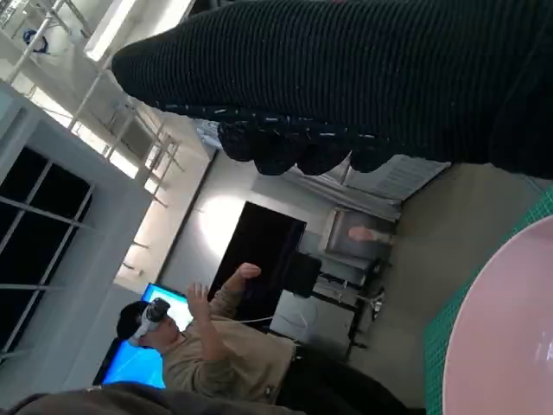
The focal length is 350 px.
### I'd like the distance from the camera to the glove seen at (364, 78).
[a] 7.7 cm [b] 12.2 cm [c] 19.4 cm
a

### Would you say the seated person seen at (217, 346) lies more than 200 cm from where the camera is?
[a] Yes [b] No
b

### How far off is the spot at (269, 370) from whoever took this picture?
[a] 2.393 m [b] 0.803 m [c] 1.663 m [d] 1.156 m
d

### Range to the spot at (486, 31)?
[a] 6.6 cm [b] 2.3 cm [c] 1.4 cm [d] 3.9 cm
a

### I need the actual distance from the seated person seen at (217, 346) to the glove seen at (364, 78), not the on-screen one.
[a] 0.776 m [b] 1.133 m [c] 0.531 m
b

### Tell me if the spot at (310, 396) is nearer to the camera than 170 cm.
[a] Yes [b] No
a

